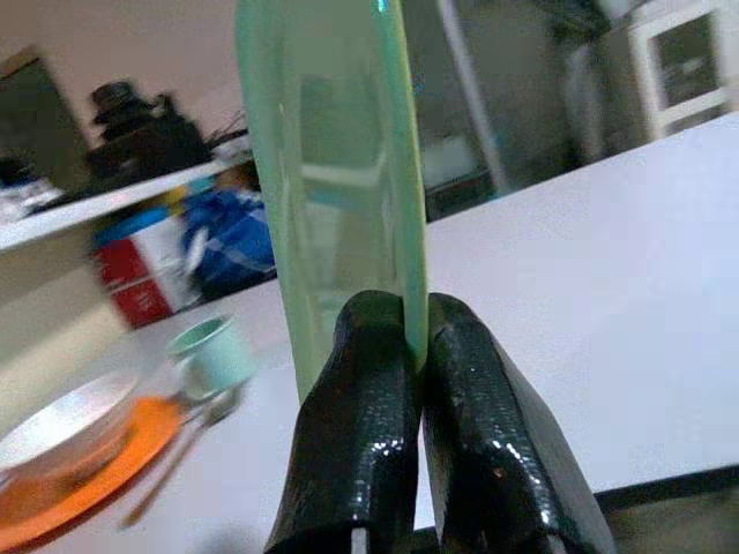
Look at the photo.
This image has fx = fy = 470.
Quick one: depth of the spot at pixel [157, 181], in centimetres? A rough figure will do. Roughly 99cm.
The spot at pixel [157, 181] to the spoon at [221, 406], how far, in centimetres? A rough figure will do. Around 63cm.
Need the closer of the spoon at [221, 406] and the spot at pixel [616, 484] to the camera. That's the spot at pixel [616, 484].
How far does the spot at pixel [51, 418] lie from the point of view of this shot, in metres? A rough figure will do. 0.56m.
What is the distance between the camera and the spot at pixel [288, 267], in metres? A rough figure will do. Estimated at 0.16m.
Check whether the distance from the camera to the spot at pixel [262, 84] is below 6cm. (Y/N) N
